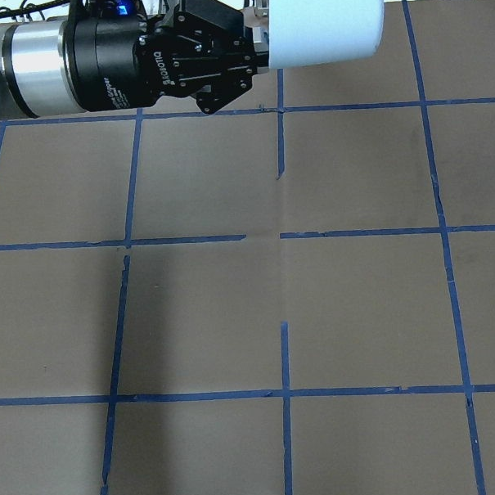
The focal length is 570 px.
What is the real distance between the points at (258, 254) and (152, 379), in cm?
23.9
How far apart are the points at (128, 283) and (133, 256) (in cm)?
4.5
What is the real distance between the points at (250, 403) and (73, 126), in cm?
56.8
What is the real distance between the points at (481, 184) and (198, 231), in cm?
45.3
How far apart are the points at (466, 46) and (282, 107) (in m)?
0.35
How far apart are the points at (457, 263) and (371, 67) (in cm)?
38.8
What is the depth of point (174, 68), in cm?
46.3
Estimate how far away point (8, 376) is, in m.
0.81
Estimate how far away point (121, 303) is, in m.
0.85
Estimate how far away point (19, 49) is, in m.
0.45
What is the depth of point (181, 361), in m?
0.81
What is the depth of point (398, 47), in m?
1.03
